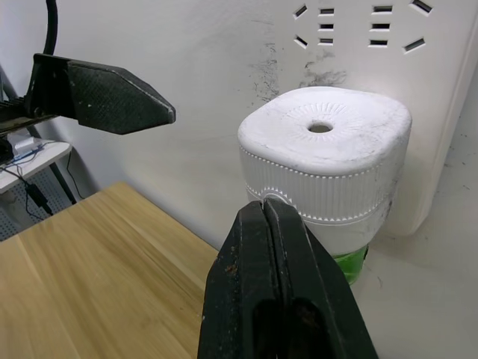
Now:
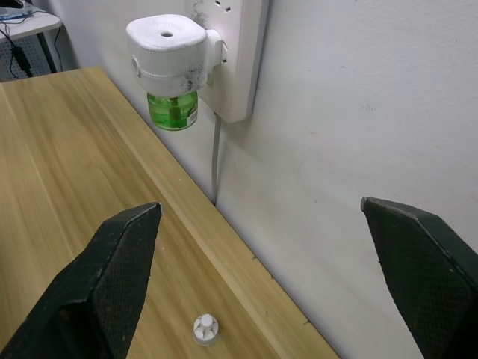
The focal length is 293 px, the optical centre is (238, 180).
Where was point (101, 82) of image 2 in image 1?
[131, 199]
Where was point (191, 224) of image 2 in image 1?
out of view
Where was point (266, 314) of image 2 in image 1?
out of view
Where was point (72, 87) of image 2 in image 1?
[99, 215]
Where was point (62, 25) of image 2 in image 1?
[72, 148]
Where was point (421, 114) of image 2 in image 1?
out of view
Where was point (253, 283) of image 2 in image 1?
out of view
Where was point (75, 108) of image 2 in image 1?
[108, 241]
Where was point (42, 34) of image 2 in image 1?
[54, 163]
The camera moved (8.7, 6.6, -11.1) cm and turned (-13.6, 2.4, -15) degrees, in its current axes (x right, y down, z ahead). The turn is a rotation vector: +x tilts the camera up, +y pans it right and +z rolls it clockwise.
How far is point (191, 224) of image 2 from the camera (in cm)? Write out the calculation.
Same point in image 1: out of view, so can't triangulate
Depth by eye ≈ 38.2 cm
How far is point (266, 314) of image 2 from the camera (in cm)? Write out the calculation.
Same point in image 1: out of view, so can't triangulate
Depth by eye ≈ 32.1 cm
